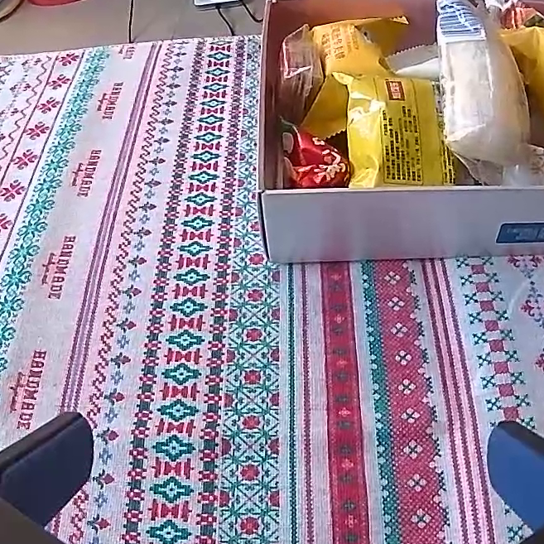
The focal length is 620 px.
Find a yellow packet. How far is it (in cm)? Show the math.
Position in the image: (394, 133)
Edge pixels: (347, 132), (441, 129)
Apparent size = sqrt((441 - 347)**2 + (132 - 129)**2) = 94 px
Actual size ~ 4.5 cm
Distance from the camera = focal length * actual size / apparent size = 620 * 4.5 / 94 = 29.7 cm
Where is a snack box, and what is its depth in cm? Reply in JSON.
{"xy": [307, 223], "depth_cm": 27.6}
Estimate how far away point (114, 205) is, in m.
0.329
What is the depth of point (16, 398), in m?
0.255
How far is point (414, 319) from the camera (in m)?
0.278
